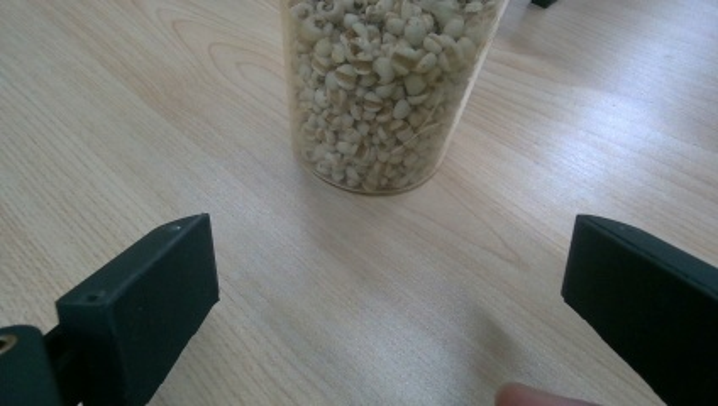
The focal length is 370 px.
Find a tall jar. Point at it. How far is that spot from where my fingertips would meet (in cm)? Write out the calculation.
Where the fingertips would meet: pixel (387, 231), depth ≈ 11.2 cm
Tall jar: pixel (385, 56), depth ≈ 10.4 cm
Forward = object depth - fingertip depth = 10.4 - 11.2 = -0.8 cm
Right of the fingertips ≈ -0.1 cm
Down from the fingertips ≈ -5.0 cm
Total distance = sqrt(forward^2 + right^2 + down^2) = sqrt((-0.8)^2 + (-0.1)^2 + (-5.0)^2) = 5.1 cm
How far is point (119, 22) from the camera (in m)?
0.21
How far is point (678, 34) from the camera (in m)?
0.25
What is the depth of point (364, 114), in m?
0.12
